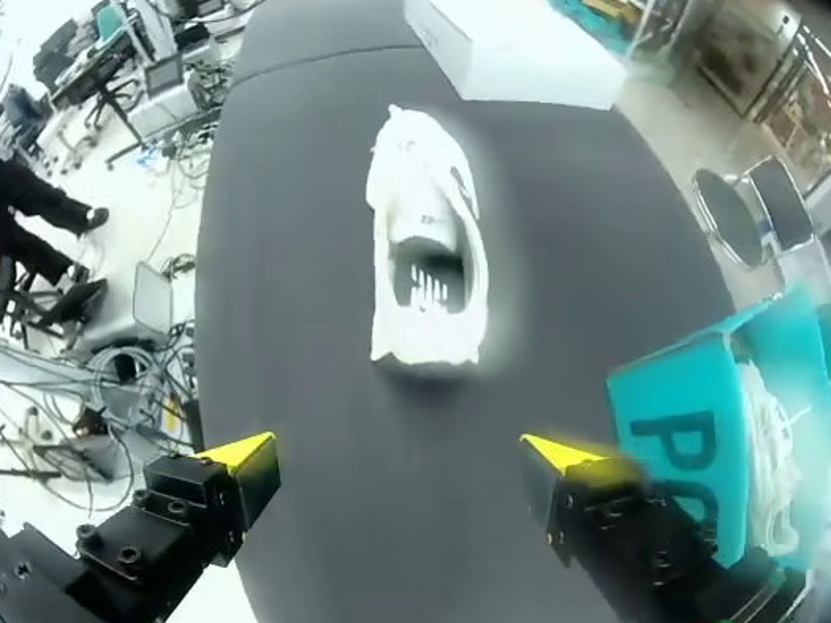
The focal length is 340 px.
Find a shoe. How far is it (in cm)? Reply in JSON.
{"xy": [418, 323], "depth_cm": 22.0}
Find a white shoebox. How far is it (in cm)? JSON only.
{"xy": [502, 46], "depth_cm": 31.8}
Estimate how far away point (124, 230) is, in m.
1.235
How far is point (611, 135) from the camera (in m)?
0.404
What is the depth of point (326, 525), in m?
0.249
